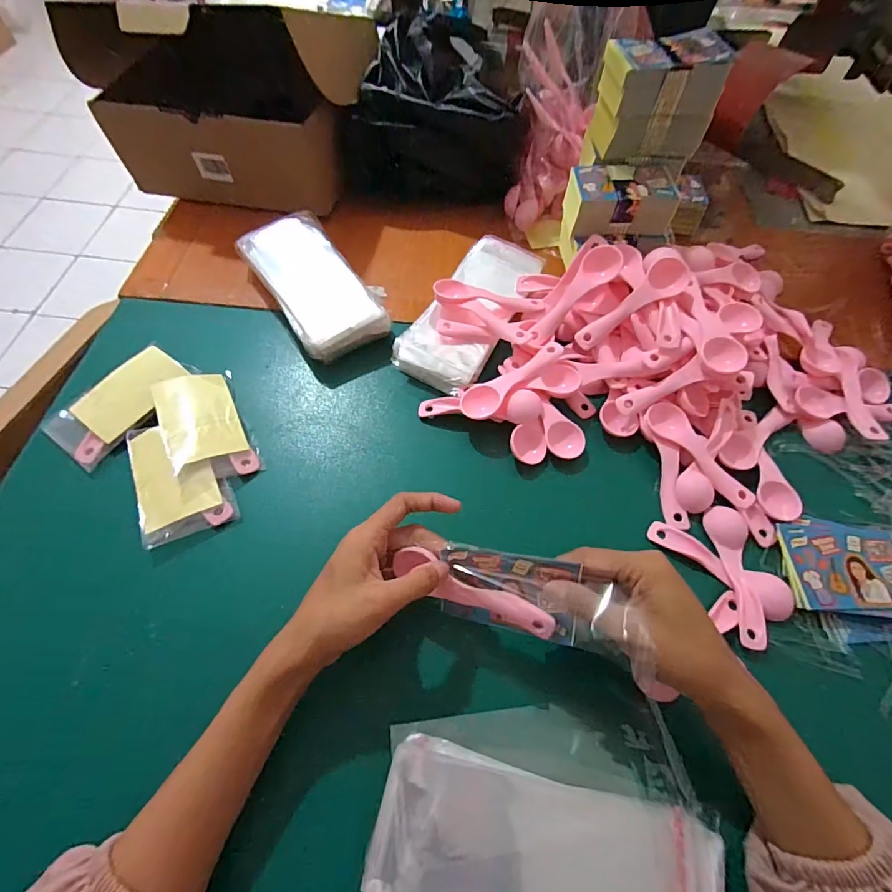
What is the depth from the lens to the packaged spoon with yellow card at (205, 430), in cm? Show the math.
Edges: (207, 374), (241, 474)
Physical span across the line of sight ≈ 9.4 cm
Span in pixels = √((241 - 207)² + (474 - 374)²) = 106 px
Focal length ≈ 450 px
Distance = focal length · physical span / span in pixels = 450 · 9.4 / 106 = 39.9 cm
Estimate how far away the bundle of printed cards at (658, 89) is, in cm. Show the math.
Edges: (580, 162), (734, 51)
Physical span across the line of sight ≈ 18.1 cm
Span in pixels = √((734 - 580)² + (162 - 51)²) = 190 px
Distance = focal length · physical span / span in pixels = 450 · 18.1 / 190 = 42.9 cm
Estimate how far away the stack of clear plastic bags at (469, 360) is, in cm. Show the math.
Edges: (506, 241), (422, 382)
Physical span across the line of sight ≈ 17.4 cm
Span in pixels = √((506 - 422)² + (382 - 241)²) = 164 px
Distance = focal length · physical span / span in pixels = 450 · 17.4 / 164 = 47.7 cm
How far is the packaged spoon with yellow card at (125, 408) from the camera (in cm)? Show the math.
Edges: (63, 450), (165, 352)
Physical span across the line of sight ≈ 13.1 cm
Span in pixels = √((165 - 63)² + (450 - 352)²) = 141 px
Distance = focal length · physical span / span in pixels = 450 · 13.1 / 141 = 41.8 cm
